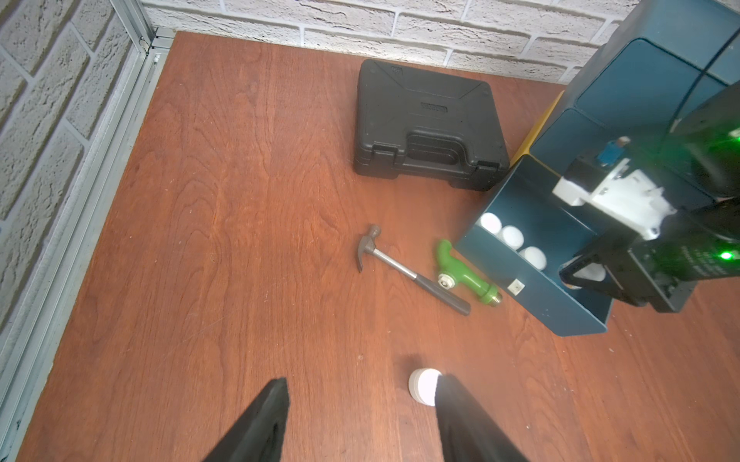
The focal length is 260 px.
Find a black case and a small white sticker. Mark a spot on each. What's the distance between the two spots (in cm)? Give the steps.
Black case: at (428, 119), depth ≈ 38.7 cm
Small white sticker: at (515, 287), depth ≈ 34.8 cm
Difference across the image ≈ 25.3 cm
Depth difference = 38.7 - 34.8 = 3.9 cm
Distance = √(difference across the image² + depth difference²) = √(25.3² + 3.9²) = 25.6 cm
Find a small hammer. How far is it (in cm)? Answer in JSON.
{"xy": [366, 247], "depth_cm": 34.9}
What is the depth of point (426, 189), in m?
0.416
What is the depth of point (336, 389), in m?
0.291
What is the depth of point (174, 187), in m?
0.359
